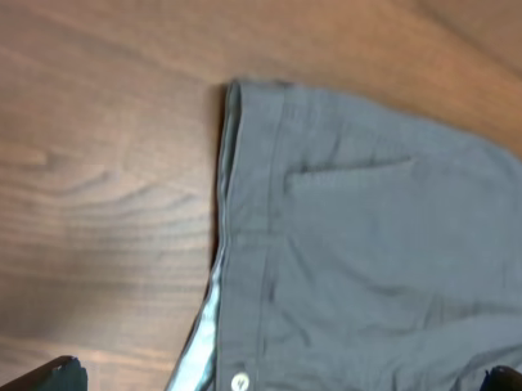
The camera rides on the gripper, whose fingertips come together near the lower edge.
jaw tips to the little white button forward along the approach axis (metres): 0.171
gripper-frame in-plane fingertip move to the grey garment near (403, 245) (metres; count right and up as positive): [0.114, -0.118]
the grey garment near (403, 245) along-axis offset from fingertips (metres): 0.291
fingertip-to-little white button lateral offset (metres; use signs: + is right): -0.036
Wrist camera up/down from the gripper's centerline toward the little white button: down
